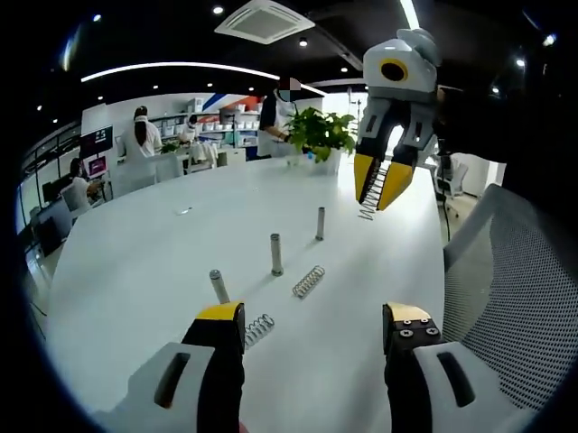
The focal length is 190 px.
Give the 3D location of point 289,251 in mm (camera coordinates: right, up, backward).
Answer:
(-21, -48, -307)

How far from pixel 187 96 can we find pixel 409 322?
14.636 ft

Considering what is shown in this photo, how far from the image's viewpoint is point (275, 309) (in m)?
0.20

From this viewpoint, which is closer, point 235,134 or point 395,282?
point 395,282

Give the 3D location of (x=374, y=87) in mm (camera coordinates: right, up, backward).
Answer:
(80, 149, -163)

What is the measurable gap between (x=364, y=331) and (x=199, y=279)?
218mm

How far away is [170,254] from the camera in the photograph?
0.878 feet

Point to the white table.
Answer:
(136, 271)

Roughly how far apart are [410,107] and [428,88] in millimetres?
37

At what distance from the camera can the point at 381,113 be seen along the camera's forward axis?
17.8 centimetres

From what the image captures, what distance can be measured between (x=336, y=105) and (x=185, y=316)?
492.7cm

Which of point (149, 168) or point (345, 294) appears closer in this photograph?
point (345, 294)

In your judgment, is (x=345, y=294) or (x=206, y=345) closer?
(x=206, y=345)

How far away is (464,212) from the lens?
7.785ft

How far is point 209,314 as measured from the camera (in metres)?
0.09

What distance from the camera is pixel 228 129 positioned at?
10.494 ft

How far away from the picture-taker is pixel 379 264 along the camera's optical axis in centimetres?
27.6

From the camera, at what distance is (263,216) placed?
16.98 inches
